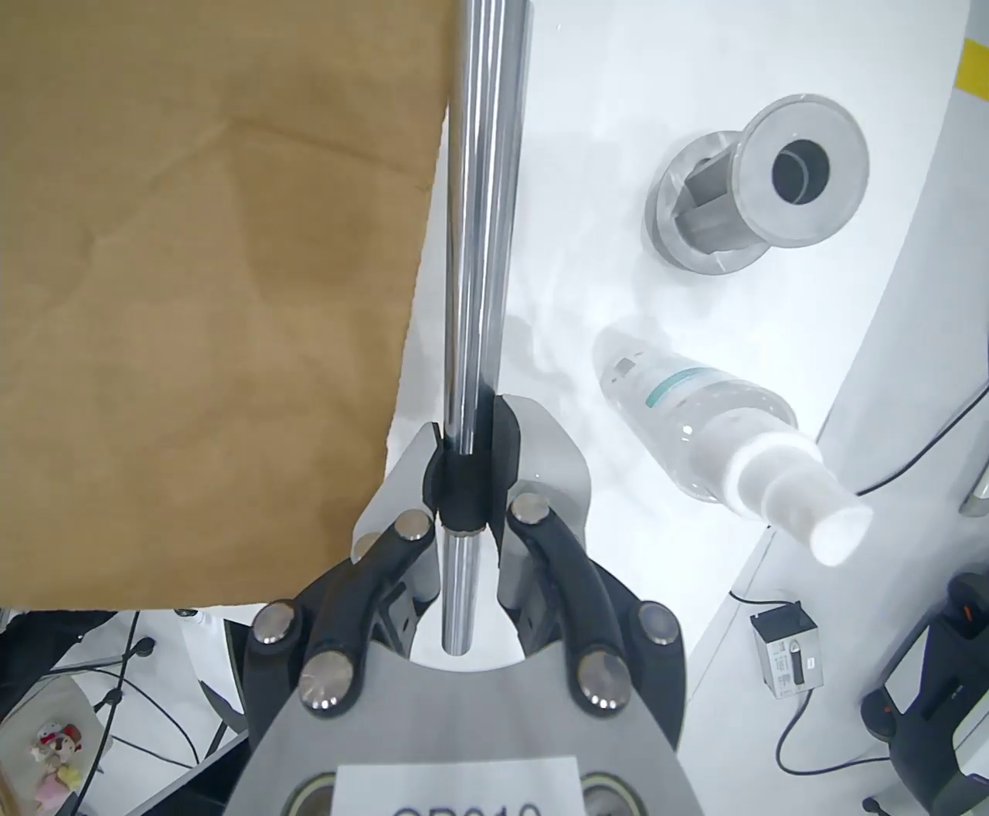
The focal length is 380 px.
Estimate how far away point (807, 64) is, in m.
0.143
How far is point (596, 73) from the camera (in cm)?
15.4
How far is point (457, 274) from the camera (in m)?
0.093
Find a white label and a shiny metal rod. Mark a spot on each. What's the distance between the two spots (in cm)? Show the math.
White label: pixel (516, 786), depth ≈ 4.7 cm
Shiny metal rod: pixel (492, 29), depth ≈ 7.0 cm
Offset in the image plane ≈ 12.6 cm
Depth offset = 7.0 - 4.7 = 2.3 cm
Straight-line distance = sqrt(offset in the image plane^2 + depth offset^2) = sqrt(12.6^2 + 2.3^2) = 12.8 cm
